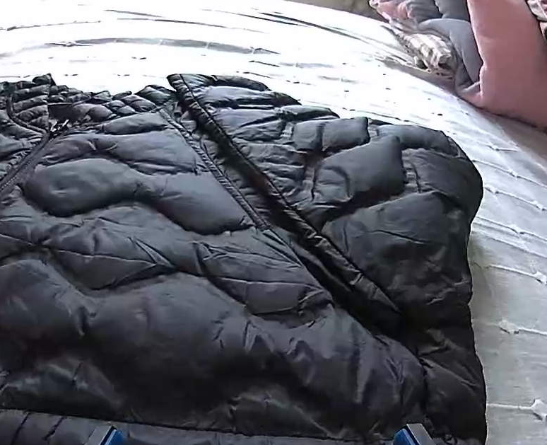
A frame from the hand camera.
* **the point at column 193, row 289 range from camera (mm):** 222
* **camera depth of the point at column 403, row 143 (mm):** 343
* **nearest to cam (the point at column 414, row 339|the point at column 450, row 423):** point at column 450, row 423
